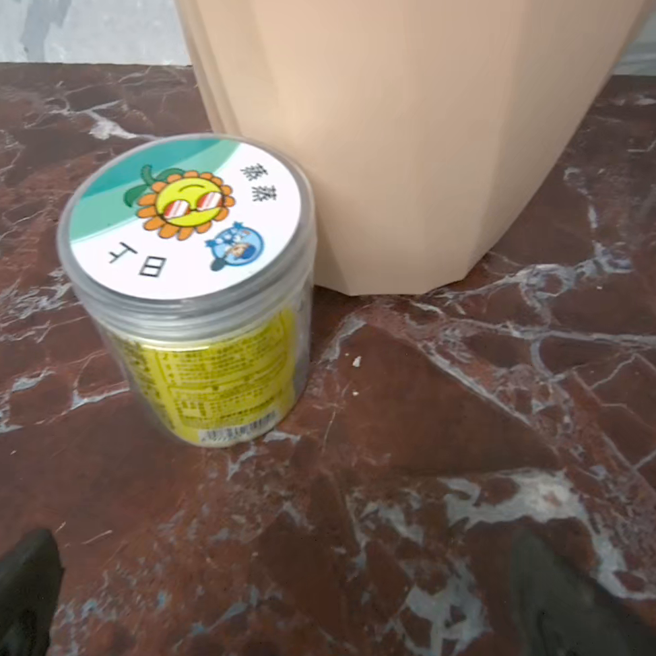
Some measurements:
- In the image from the wrist camera, what shift lines the gripper up on the lidded jar (inches)?
- 1.0in left, 1.1in up.
- Would you say the peach flower pot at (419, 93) is less than 7in from the gripper's fingertips? (Y/N)
- Y.
- How much approach distance remains between the fingertips and the lidded jar (inches)?
- 1.9in.
